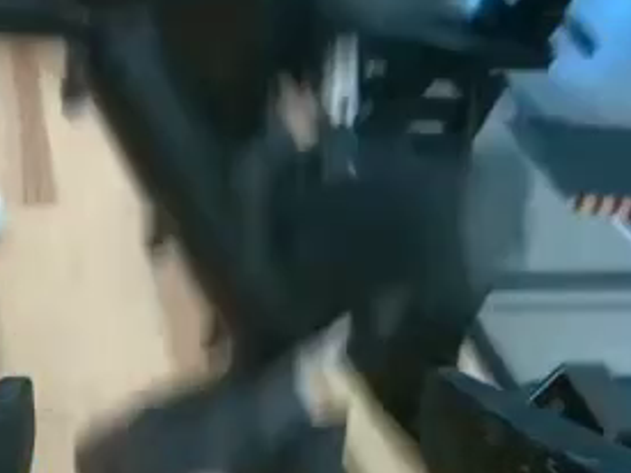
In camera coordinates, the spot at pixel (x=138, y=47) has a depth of 211 mm.
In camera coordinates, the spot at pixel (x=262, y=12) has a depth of 184 mm.
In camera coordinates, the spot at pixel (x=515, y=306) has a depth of 1888 mm.
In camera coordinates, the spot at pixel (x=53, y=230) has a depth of 434 mm.
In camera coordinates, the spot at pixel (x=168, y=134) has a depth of 223 mm.
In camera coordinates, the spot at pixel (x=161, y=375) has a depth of 379 mm.
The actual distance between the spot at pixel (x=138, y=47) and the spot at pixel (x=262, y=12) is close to 46 mm.
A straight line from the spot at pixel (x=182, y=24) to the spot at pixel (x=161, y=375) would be 227 mm long.
